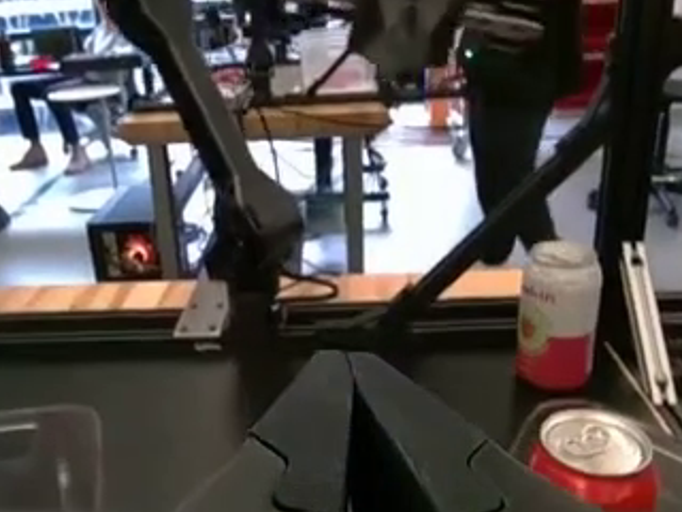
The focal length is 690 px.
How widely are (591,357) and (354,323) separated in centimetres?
23.1

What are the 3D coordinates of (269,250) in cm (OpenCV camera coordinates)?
(-7.1, -0.5, 67.8)

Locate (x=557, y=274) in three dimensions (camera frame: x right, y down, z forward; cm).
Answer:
(18.5, 1.6, 61.3)

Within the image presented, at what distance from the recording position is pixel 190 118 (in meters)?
0.665

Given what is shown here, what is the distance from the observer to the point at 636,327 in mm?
672

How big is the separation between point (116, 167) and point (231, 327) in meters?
3.583

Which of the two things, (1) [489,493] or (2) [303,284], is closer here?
(1) [489,493]

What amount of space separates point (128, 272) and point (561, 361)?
1.895 m

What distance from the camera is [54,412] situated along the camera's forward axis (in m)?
0.450

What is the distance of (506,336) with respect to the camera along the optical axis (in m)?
0.734

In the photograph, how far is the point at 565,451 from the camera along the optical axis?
369mm

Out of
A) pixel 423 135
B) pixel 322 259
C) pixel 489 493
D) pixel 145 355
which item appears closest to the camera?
pixel 489 493

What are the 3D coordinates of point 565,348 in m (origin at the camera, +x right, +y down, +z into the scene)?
(0.198, 0.083, 0.629)

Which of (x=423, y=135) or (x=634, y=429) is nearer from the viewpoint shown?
(x=634, y=429)

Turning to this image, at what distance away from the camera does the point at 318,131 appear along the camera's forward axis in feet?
6.377

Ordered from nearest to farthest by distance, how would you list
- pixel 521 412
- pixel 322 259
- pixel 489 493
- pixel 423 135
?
pixel 489 493, pixel 521 412, pixel 322 259, pixel 423 135

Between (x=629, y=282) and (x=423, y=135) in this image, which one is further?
(x=423, y=135)

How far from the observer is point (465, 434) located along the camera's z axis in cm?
7.7

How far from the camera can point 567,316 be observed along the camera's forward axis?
2.029ft

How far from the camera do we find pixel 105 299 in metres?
0.840

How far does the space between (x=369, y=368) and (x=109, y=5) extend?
644 mm

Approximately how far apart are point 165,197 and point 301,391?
207.5cm

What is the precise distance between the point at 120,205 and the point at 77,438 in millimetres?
2088
